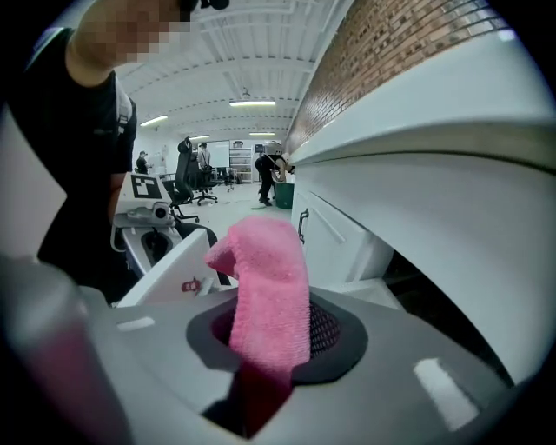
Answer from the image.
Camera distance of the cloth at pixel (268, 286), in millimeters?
That's 70 mm.
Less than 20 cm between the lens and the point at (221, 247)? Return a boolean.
true
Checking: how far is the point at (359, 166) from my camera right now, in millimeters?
Somewhere near 162 mm.
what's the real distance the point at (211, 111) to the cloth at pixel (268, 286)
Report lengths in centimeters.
roughly 546.3 cm
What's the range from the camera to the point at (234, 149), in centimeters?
The camera is 461.1 cm from the point at (234, 149).
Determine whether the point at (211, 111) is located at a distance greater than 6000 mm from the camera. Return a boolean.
false
